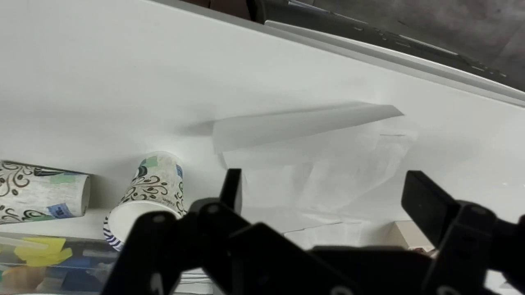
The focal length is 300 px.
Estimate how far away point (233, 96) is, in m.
0.394
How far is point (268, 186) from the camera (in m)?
0.497
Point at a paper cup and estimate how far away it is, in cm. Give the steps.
Position in the image: (44, 193)
Edge pixels: (45, 167), (45, 220)
Apparent span = 220 - 167 = 53 px
True span ≈ 7.0 cm
Depth = focal length · true span / apparent span = 300 · 7.0 / 53 = 39.6 cm
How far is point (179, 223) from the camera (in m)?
0.113
